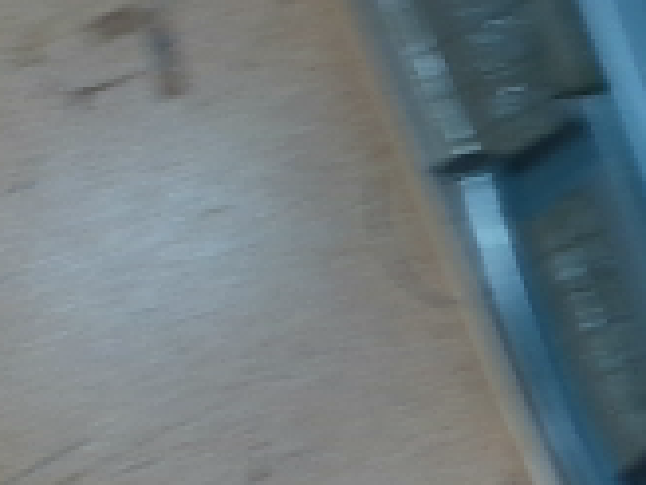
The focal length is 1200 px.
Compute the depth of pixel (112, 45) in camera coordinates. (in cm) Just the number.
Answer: 52.8
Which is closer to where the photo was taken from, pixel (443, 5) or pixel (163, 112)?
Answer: pixel (443, 5)
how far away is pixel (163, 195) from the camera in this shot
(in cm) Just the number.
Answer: 54.7
